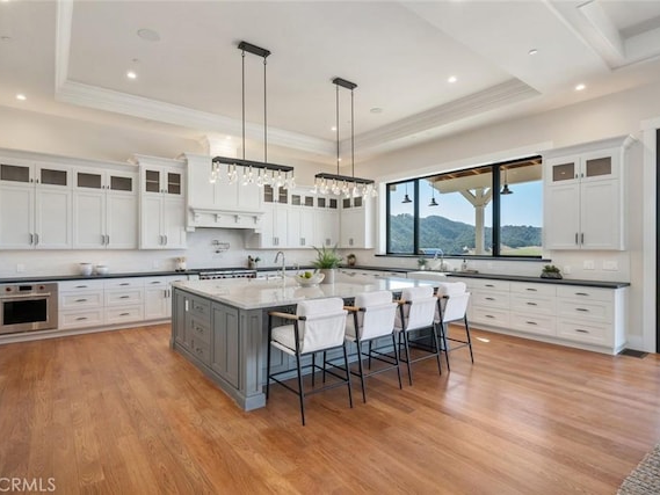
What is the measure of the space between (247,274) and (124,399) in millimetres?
3813

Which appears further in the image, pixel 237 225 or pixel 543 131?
pixel 237 225

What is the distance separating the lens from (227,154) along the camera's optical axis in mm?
6664

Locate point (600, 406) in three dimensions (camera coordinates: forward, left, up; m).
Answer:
(2.93, -2.18, -1.28)

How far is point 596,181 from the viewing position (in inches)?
179

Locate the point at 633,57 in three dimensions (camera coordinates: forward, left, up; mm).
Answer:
(3810, -3182, 1994)

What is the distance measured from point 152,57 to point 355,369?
415cm

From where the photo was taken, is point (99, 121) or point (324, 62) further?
point (99, 121)

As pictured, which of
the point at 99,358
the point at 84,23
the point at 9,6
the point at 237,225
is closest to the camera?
the point at 9,6

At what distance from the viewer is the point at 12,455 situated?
2.17m

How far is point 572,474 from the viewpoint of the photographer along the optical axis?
207 centimetres

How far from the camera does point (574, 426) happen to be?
262cm

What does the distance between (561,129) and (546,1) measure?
2600 millimetres

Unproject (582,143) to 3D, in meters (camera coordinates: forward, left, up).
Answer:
(4.66, -3.25, 1.34)

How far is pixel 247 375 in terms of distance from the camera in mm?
2861

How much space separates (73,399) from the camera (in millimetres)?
2985

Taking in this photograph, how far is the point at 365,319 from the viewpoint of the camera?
121 inches

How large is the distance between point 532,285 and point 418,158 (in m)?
3.20

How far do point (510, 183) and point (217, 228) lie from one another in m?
5.31

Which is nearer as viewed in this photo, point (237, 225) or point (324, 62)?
point (324, 62)

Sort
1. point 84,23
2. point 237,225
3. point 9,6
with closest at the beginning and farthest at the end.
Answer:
1. point 9,6
2. point 84,23
3. point 237,225

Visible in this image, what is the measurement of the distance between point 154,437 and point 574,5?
15.5 ft

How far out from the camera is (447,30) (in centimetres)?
321
